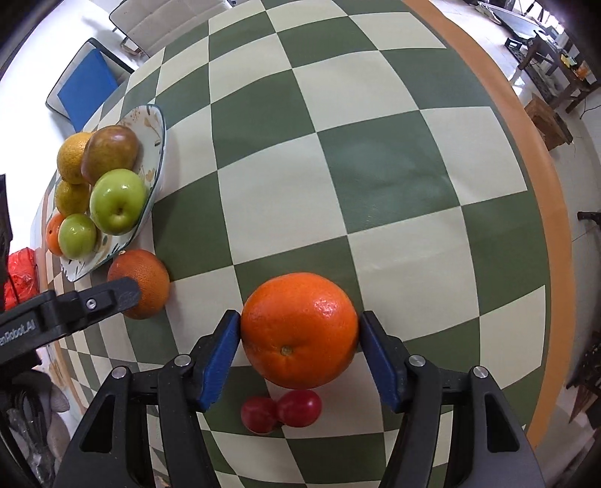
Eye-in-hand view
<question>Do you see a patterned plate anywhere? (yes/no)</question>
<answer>yes</answer>
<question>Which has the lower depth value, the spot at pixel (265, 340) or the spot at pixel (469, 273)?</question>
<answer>The spot at pixel (265, 340), by the look of it.</answer>
